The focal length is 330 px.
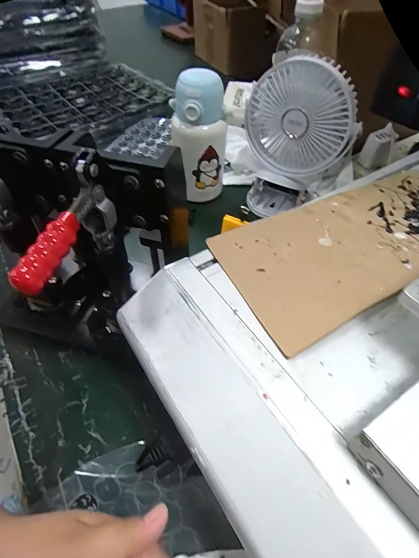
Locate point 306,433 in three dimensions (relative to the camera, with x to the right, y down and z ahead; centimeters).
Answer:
(5.4, 8.6, 18.1)

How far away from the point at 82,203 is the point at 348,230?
22.0 centimetres

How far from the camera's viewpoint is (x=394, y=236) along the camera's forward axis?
0.28 metres

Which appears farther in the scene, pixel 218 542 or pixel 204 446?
pixel 218 542

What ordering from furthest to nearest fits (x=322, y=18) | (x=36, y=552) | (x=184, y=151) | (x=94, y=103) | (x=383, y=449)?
1. (x=94, y=103)
2. (x=322, y=18)
3. (x=184, y=151)
4. (x=36, y=552)
5. (x=383, y=449)

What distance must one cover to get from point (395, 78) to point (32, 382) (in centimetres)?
58.6

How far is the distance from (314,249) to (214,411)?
0.495ft

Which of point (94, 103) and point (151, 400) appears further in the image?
point (94, 103)

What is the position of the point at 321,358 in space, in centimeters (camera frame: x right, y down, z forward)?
(7.2, 5.2, 21.2)

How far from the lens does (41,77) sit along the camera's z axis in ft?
3.24

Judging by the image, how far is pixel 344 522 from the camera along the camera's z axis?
6.22 inches

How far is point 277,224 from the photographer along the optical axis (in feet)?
0.94

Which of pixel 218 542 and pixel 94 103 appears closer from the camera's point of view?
pixel 218 542

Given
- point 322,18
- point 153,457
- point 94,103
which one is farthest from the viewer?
point 94,103

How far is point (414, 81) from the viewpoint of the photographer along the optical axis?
42.1 centimetres

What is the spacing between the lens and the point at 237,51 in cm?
95.1

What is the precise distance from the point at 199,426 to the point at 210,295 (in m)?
0.09

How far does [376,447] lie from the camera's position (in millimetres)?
158

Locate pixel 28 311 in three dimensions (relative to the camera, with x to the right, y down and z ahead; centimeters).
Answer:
(-20.8, 3.7, 37.7)

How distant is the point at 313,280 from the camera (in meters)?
0.25

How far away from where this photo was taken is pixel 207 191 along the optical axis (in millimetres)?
547

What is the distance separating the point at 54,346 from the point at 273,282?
26.6 cm

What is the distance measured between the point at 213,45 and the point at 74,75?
0.42 metres
